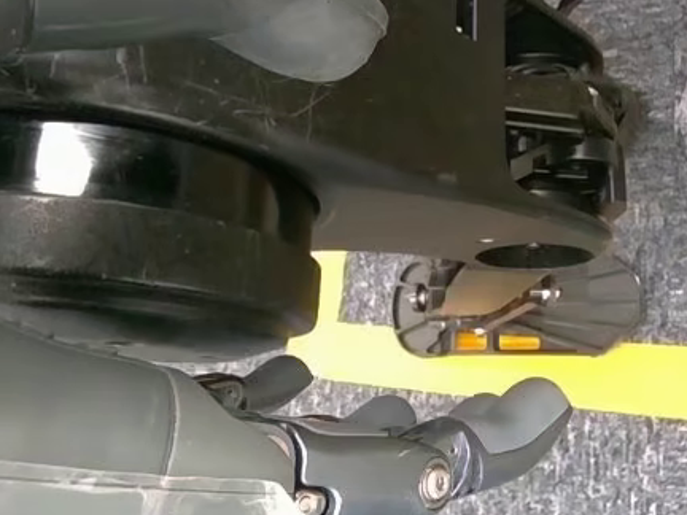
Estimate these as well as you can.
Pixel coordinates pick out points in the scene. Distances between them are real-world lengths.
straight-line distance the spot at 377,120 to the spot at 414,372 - 24.9 inches
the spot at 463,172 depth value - 8.6 inches
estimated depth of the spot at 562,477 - 27.3 inches
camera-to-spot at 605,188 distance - 10.9 inches
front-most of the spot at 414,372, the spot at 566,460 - the spot at 566,460
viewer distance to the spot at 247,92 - 6.6 inches
